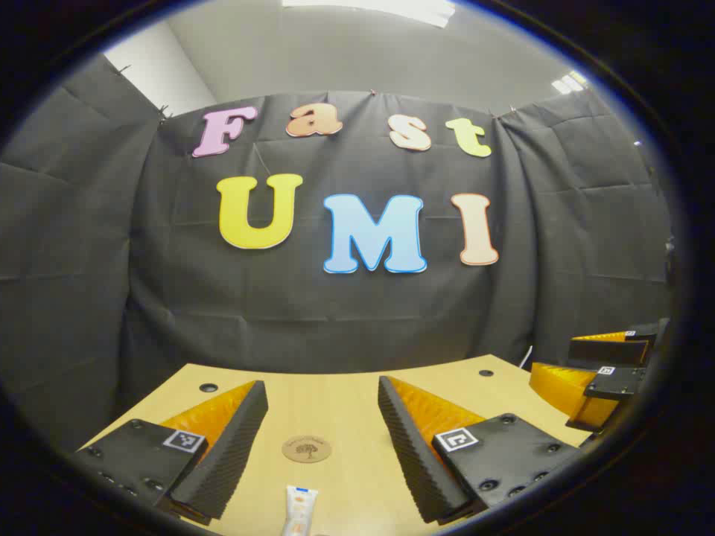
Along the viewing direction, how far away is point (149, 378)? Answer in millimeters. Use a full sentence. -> Relative to the camera, point (149, 378) sits at a depth of 720 mm.
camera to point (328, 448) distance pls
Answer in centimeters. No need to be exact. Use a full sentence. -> From where the picture was taken, point (328, 448) is about 38 cm away.
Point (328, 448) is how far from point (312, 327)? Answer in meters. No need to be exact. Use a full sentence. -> The distance from point (312, 327) to point (328, 448) is 0.56 m.
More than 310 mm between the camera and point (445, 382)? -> yes
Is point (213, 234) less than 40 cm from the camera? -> no
